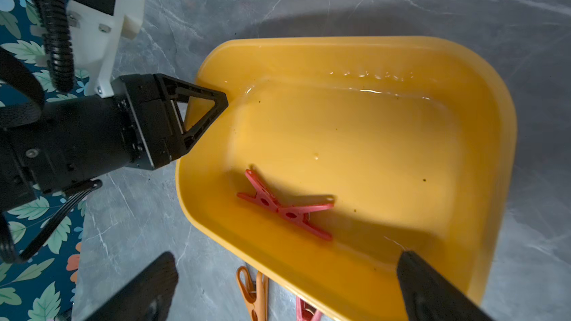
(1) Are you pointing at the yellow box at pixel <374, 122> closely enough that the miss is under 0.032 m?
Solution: no
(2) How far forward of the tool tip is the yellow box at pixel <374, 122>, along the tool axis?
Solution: 116 mm
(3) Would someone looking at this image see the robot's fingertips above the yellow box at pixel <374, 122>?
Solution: no
